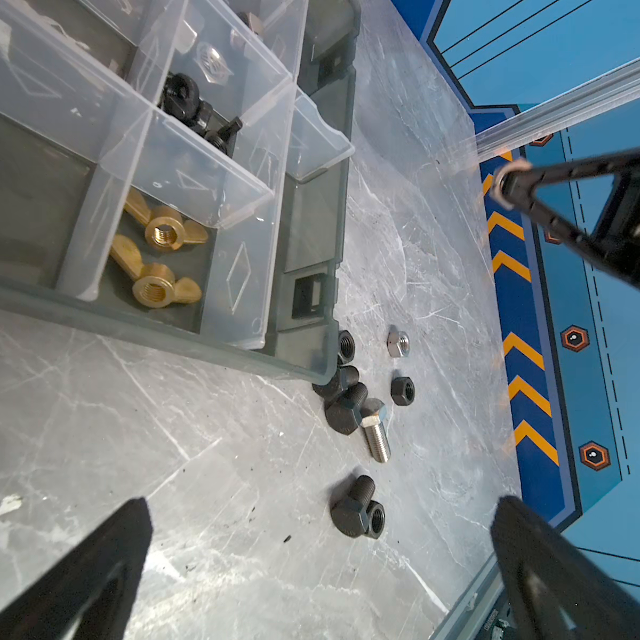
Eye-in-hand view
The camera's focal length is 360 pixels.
(1) Are my finger tips less than 50 cm off from the silver screw located at (375, 438)?
(a) No
(b) Yes
Solution: (b) Yes
